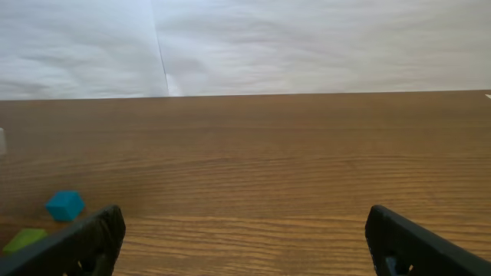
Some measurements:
Is the green cube at (29, 234) currently to the left of your hand? (yes/no)
yes
To be centred horizontally in the shot, must the blue cube at (65, 204) move to the right or to the left?
right
In which vertical direction, as seen in the image, should the gripper move to get closer to the green cube at (29, 234)?
down
